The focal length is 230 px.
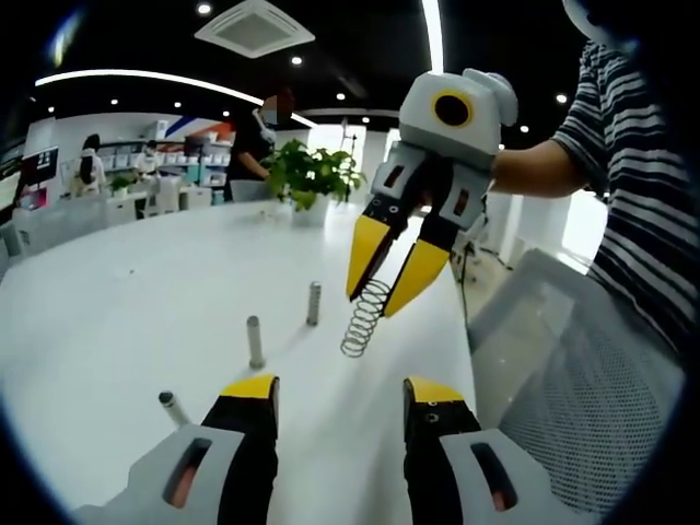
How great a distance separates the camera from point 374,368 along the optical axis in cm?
23.0

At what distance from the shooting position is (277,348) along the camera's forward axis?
9.30 inches

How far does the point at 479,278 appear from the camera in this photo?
9.989 feet

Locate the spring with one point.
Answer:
(363,318)

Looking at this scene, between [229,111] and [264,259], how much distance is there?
5466 mm

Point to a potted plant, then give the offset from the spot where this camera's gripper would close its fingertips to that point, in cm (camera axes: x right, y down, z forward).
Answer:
[311,172], offset (-12.9, -41.4, 65.4)

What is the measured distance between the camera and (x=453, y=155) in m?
0.15

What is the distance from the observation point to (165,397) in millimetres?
90

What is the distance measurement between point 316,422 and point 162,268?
41.6cm

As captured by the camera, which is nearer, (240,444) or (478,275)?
(240,444)

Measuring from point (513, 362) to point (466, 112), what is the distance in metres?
0.28

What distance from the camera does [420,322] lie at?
1.079ft

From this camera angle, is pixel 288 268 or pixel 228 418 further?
pixel 288 268

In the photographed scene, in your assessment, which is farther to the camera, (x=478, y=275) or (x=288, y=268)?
(x=478, y=275)

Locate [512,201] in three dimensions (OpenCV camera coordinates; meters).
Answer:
(3.539, -1.490, 3.843)

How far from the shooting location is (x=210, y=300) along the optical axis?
296mm

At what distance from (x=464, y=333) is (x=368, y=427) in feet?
0.73

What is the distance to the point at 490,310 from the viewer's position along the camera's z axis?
1.023ft

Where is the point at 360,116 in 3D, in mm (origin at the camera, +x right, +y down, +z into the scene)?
(300, -3297, 4123)
